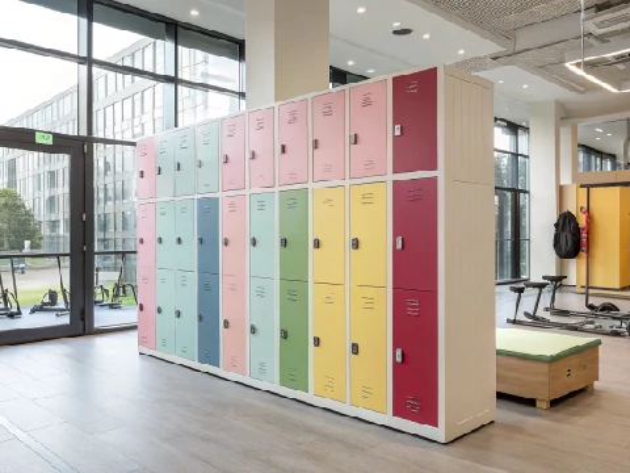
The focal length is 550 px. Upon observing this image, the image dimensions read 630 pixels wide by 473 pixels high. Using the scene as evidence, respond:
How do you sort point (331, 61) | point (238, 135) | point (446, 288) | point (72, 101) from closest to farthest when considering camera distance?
point (446, 288), point (238, 135), point (72, 101), point (331, 61)

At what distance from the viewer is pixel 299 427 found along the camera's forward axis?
12.3ft

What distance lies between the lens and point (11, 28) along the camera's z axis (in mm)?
6702

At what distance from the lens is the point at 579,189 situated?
12118mm

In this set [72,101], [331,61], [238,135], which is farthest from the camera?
[331,61]

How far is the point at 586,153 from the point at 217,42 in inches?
536

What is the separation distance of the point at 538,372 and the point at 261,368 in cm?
222

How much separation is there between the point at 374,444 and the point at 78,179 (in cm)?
560

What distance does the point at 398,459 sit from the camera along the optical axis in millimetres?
3185

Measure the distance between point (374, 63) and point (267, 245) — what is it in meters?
5.82

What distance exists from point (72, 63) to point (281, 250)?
4519 millimetres

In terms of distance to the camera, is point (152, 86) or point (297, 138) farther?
point (152, 86)

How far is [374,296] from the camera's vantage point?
389 cm

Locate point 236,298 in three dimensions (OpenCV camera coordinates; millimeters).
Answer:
(-707, 567, 5039)

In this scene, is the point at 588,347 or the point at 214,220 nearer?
the point at 588,347

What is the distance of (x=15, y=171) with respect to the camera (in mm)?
6828

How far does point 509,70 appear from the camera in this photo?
32.9 ft

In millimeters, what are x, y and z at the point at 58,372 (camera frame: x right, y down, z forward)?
(-2421, 1284, 5308)

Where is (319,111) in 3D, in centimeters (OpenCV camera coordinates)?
(4, -98, 430)

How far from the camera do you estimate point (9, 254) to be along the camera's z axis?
22.3ft

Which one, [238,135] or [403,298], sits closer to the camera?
[403,298]

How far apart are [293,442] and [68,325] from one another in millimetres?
4790

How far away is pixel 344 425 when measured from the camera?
12.5 feet
